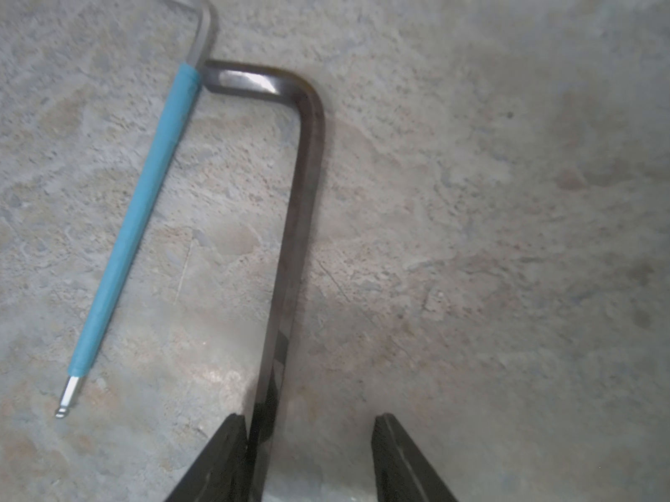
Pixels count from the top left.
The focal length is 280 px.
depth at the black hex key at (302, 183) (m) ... 0.094
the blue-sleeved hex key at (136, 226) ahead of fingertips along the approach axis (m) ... 0.032
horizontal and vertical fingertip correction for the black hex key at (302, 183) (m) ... left: 0.004; up: 0.068
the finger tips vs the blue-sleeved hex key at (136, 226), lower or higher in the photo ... lower
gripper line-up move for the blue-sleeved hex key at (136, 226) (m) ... left: 0.063; up: 0.054
